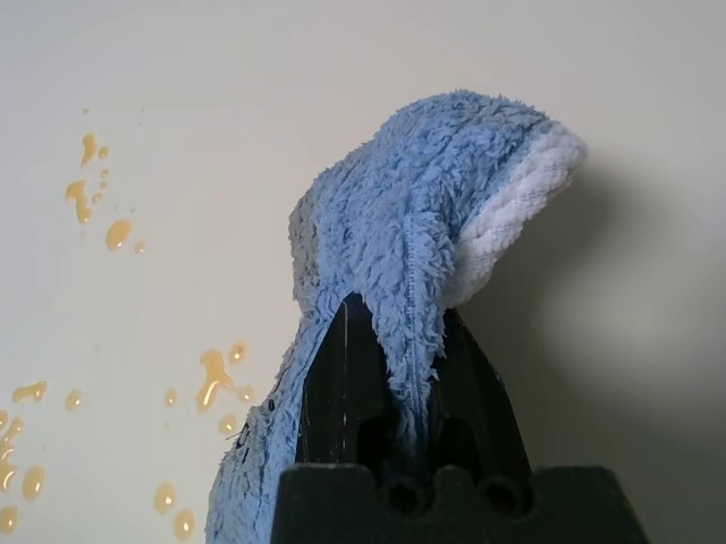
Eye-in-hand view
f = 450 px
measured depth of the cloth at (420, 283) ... 90 mm
